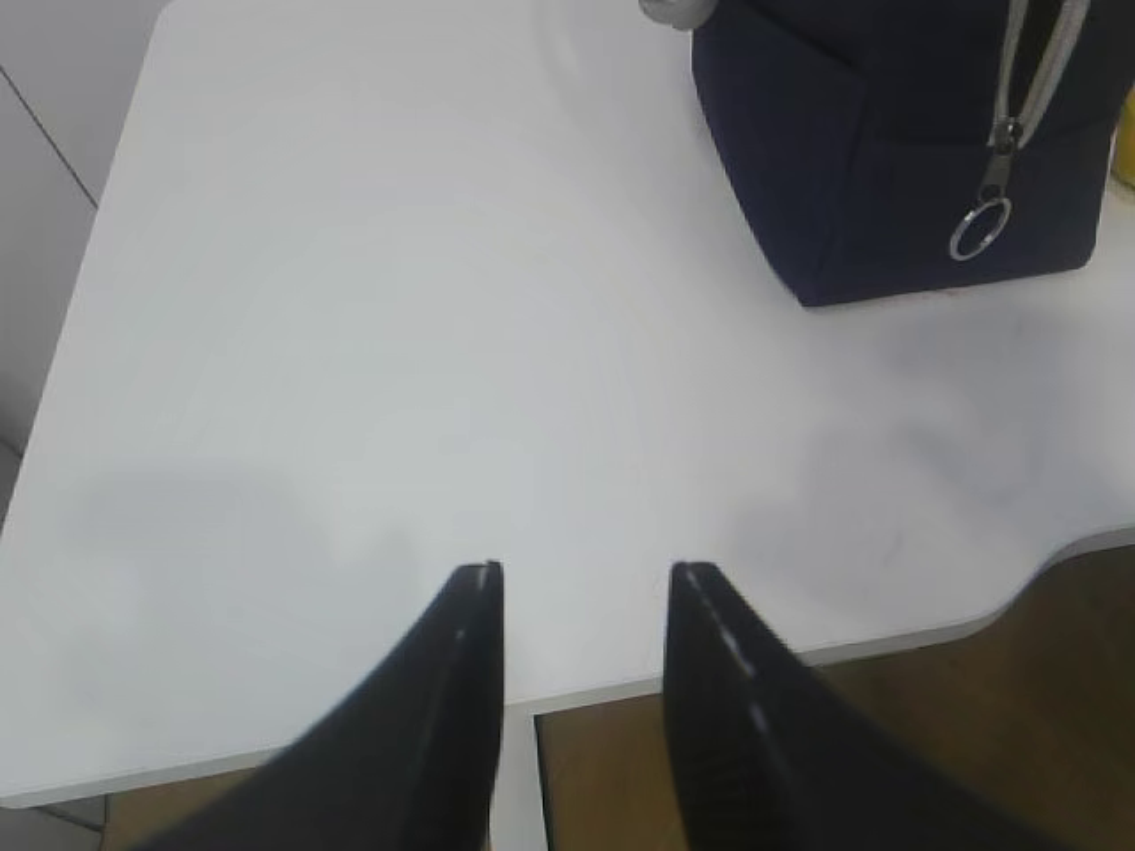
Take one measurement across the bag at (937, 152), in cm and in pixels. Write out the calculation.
True span ≈ 16.7 cm
Edges: (720, 152), (1107, 152)
Apparent span = 1107 - 720 = 387 px
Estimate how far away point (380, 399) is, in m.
0.400
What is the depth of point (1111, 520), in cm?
33.2
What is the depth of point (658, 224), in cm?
45.7
